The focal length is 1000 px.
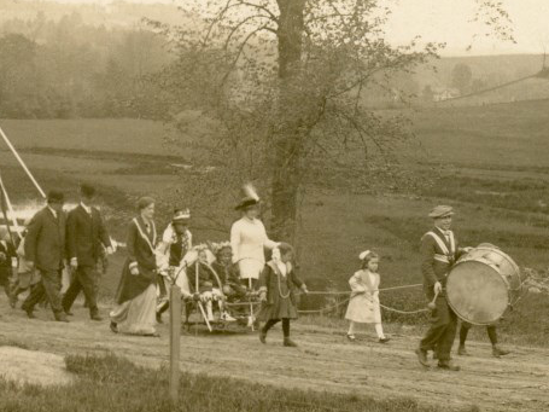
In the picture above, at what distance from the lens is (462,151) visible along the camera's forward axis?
138ft

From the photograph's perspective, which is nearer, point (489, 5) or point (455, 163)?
point (489, 5)

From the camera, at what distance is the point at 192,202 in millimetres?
25137

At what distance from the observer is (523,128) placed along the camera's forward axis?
43715 mm

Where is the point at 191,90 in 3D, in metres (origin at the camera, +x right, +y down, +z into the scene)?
(-2.05, -2.85, 24.58)

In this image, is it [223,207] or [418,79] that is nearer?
[223,207]

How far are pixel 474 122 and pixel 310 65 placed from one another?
2564 centimetres

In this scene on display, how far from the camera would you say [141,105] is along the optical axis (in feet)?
83.5

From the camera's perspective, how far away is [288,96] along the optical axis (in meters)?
22.9

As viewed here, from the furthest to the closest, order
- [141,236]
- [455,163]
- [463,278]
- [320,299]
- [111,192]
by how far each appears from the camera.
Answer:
[455,163] > [111,192] > [320,299] > [141,236] > [463,278]

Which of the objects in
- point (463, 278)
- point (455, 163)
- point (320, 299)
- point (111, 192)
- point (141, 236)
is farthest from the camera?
point (455, 163)

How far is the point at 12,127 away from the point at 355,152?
15838mm

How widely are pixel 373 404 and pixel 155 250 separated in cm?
611

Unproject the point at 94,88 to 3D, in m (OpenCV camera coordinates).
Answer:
(-6.63, -4.32, 36.75)

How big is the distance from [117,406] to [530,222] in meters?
24.2

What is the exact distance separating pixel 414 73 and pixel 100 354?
46.9ft

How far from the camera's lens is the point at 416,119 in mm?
47104

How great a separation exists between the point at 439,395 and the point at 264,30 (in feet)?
53.1

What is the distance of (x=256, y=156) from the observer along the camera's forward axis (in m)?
24.1

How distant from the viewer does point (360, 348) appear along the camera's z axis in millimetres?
14474

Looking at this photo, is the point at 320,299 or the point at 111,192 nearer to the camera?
the point at 320,299

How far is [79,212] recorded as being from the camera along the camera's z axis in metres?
16.4

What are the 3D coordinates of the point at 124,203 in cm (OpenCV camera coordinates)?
(-485, -8, 3232)
